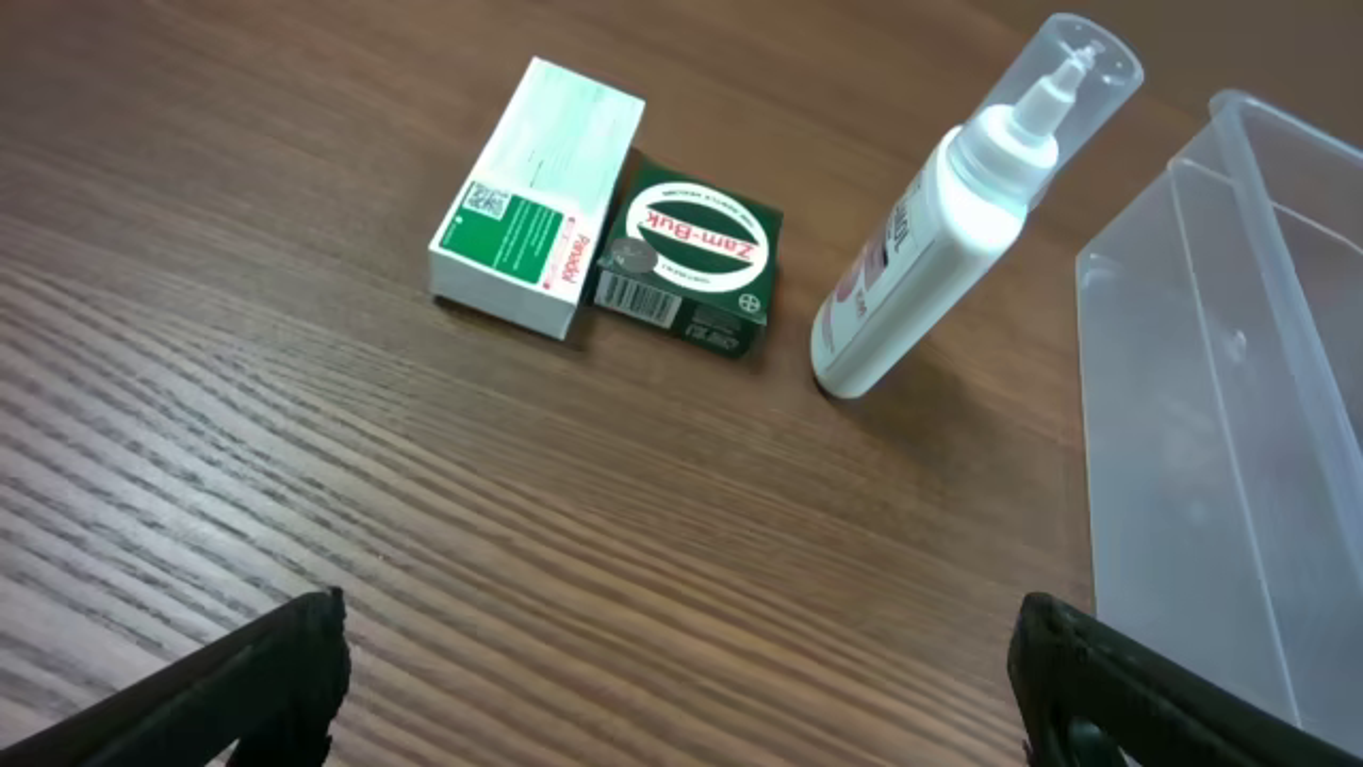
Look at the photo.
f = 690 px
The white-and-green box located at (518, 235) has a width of 2 inches.
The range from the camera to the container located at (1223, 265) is 10 inches.
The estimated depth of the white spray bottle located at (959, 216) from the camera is 8 inches.
